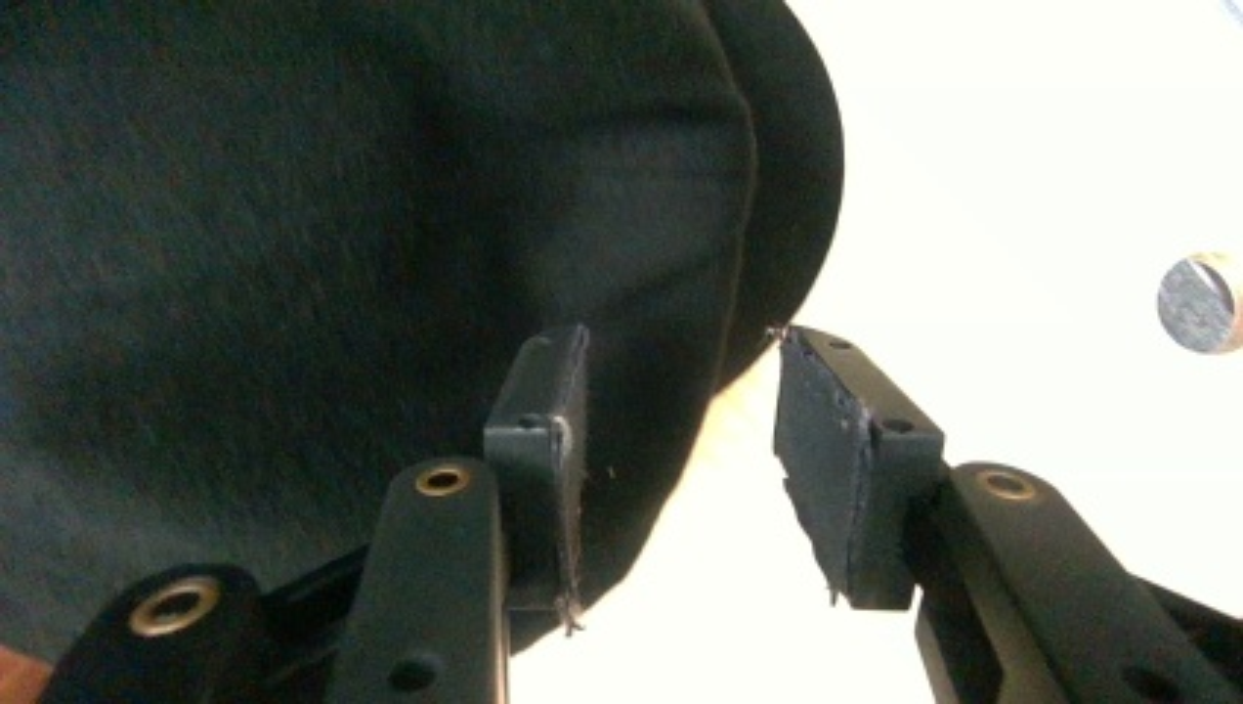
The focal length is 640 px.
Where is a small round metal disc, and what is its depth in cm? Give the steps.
Pixel: (1200, 300)
Endpoints: (1199, 253), (1199, 350)
Apparent span = 350 - 253 = 97 px
Real span ≈ 4.7 cm
Distance from the camera = focal length · real span / apparent span = 640 · 4.7 / 97 = 31.0 cm
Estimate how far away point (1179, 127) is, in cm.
31.0
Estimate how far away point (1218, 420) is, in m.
0.307
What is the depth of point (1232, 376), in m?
0.307
